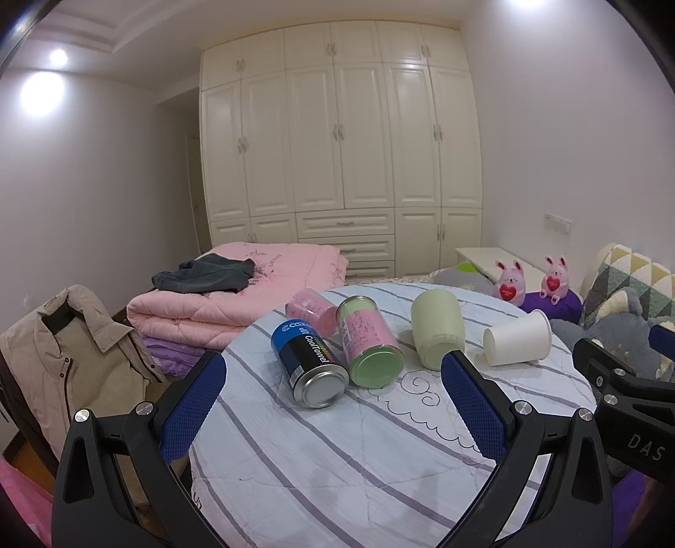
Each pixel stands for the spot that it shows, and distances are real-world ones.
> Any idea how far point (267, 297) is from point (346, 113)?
About 1.59 m, straight-line.
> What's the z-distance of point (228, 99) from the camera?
The depth is 1.70 m.
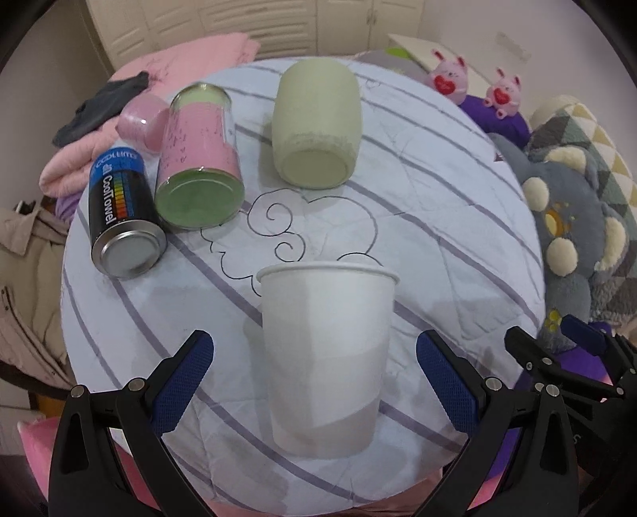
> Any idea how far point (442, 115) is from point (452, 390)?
About 0.30 m, straight-line.
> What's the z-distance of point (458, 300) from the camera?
The depth is 0.15 m.
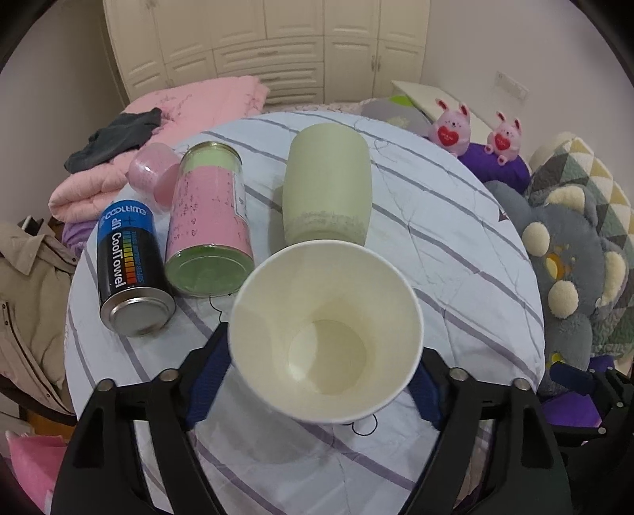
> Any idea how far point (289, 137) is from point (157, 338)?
About 0.29 m, straight-line.
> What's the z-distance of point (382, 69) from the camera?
The depth is 1.37 m.
